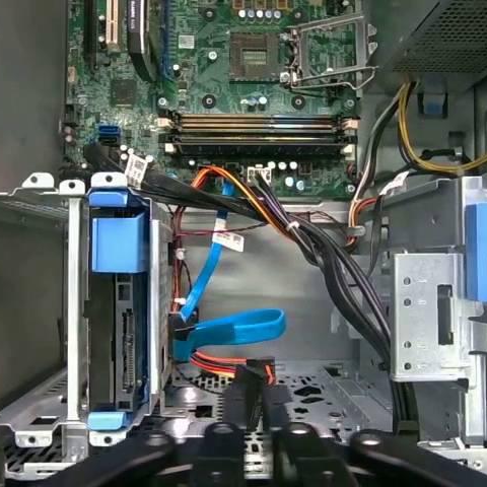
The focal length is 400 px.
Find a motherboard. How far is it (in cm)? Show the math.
Location: (245, 86)
Endpoints: (67, 88), (357, 99)
Apparent size = sqrt((357 - 67)^2 + (99 - 88)^2) = 290 px
Real size ≈ 24.3 cm
Depth = focal length * real size / apparent size = 400 * 24.3 / 290 = 33.5 cm
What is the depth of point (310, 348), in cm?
34.9
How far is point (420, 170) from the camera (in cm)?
30.6
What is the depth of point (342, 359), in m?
0.349
